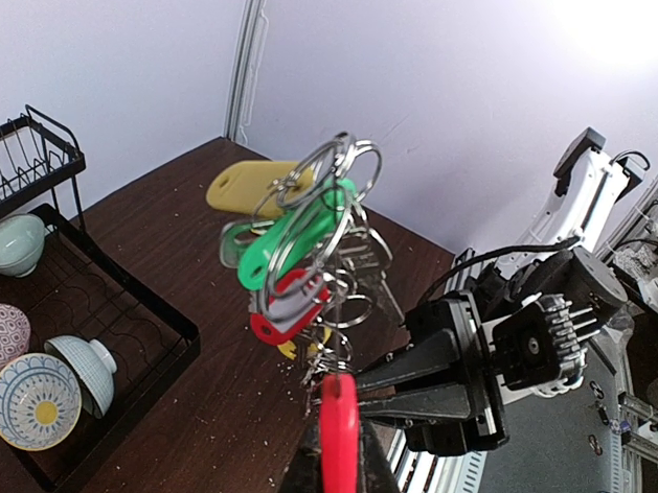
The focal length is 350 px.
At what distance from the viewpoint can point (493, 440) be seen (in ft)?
0.540

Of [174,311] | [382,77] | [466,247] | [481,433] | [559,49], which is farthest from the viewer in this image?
[466,247]

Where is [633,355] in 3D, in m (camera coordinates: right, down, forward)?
(0.868, 0.306, 0.708)

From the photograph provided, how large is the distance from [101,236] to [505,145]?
0.836m

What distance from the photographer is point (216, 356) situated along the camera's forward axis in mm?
471

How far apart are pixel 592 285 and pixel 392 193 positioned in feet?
2.264

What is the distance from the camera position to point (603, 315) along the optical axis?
6.87 inches

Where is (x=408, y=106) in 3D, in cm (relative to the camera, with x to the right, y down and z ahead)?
(17.6, -31.5, 73.1)

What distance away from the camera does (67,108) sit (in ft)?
1.504

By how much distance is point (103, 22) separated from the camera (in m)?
0.428

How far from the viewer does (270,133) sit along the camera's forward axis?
93.3 centimetres

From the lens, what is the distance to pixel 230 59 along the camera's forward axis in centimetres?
79.3

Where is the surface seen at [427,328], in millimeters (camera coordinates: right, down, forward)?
(62, 52, 212)

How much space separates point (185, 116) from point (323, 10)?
0.408 metres

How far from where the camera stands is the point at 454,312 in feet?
0.631

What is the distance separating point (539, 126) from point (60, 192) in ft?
3.146

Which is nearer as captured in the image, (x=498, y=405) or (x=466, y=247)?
(x=498, y=405)

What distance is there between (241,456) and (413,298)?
0.433 m

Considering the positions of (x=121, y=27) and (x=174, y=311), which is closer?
(x=174, y=311)

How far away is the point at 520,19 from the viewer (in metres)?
0.521

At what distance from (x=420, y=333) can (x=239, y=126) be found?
2.916 feet

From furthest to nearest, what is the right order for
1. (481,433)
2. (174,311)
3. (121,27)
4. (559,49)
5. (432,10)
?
(432,10) → (559,49) → (121,27) → (174,311) → (481,433)

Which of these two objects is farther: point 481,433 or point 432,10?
point 432,10
